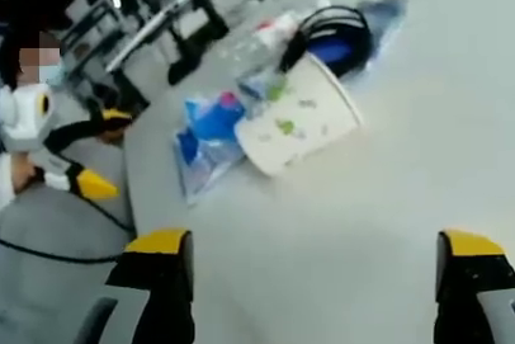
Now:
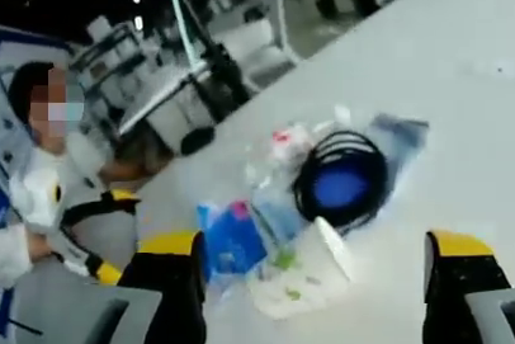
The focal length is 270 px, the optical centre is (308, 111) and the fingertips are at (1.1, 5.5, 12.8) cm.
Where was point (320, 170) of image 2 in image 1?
[307, 45]
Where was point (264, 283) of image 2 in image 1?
[253, 122]
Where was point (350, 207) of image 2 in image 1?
[340, 61]
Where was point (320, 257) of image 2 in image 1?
[313, 77]
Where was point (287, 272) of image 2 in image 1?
[278, 102]
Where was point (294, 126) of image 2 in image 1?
[280, 16]
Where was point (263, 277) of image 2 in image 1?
[252, 117]
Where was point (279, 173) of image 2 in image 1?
[266, 57]
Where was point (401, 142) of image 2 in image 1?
[383, 16]
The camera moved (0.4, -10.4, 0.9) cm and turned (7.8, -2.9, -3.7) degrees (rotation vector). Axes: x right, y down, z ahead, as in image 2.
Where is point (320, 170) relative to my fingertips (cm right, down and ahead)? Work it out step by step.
In image 1: (307, 45)
Lens distortion: small
Without the rotation = (307, 45) rotated by (-7.8, 2.9, 3.7) degrees = (324, 83)
Disparity in y = 83 - 170 = -87 px
Pixels from centre = 83 - 111 = -28 px
Depth = (focal length * move down - pixels from centre * move ahead) / disparity = (270 * (-10.4) - (-28) * 0.9) / (-87) = (-2808 - (-25.2)) / (-87) = -2782.8 / (-87) = 32.0 cm
Right of the camera = (x - centre x) * depth / focal length = (320 - 308) * 32.0 / 270 = 1.4 cm
Down from the camera = (y - centre y) * depth / focal length = (170 - 111) * 32.0 / 270 = 7.0 cm
From the fingertips = (right, down, depth) - fingertips = (1.4, 7.0, 32.0) - (1.1, 5.5, 12.8) = (0.3, 1.5, 19.2) cm
Between the fingers? no
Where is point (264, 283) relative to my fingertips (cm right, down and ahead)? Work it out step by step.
In image 1: (253, 122)
Lens distortion: too large to triangulate
Depth ≈ 17.6 cm
Right of the camera ≈ -3.4 cm
Down from the camera ≈ 13.3 cm
From the fingertips = (right, down, depth) - fingertips = (-3.4, 13.3, 17.6) - (1.1, 5.5, 12.8) = (-4.5, 7.8, 4.8) cm
Between the fingers? no
